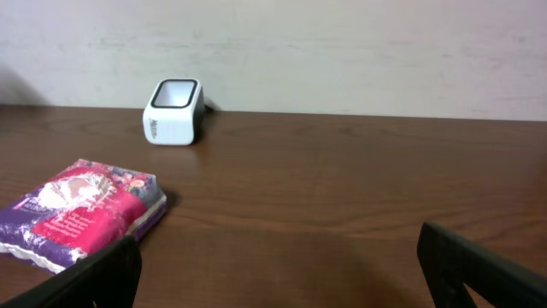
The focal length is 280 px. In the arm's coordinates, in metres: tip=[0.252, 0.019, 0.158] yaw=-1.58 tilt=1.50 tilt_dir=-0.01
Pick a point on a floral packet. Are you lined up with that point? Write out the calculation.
Floral packet: at (99, 204)
Spot straight below the gripper: below the picture
Gap right in the picture ≈ -0.171 m
Gap up in the picture ≈ 0.148 m
Picture right, in the arm's axes = (cos(yaw), sin(yaw)) = (cos(-1.58), sin(-1.58)) = (-0.009, -1.000)
Picture up, in the arm's axes = (-sin(yaw), cos(yaw)) = (1.000, -0.009)
Move = gap right × picture right + gap up × picture up = -0.171 × (-0.009, -1.000) + 0.148 × (1.000, -0.009) = (0.150, 0.170) m
New position = tip + move = (0.252, 0.019) + (0.150, 0.170) = (0.402, 0.189) m
Length of the move = √(0.150² + 0.170²) = 0.227 m
Lined up (within 0.02 m)? 0.227 ≥ 0.02, so no
